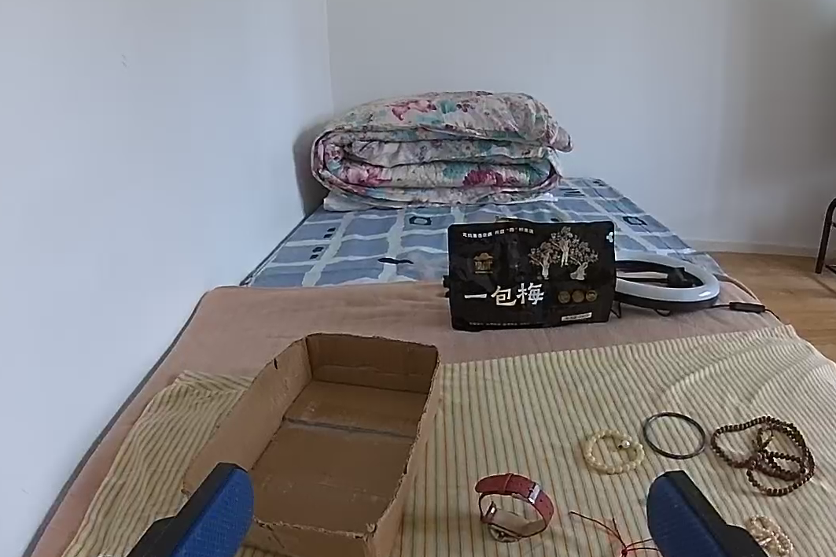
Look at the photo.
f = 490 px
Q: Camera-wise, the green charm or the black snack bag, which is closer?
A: the green charm
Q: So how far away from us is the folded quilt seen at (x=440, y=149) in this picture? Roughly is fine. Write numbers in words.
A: one hundred thirty-one centimetres
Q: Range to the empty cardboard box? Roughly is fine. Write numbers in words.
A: forty-six centimetres
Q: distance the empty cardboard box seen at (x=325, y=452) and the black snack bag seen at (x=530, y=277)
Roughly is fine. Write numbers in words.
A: thirty-seven centimetres
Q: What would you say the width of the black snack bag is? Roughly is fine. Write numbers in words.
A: fifteen centimetres
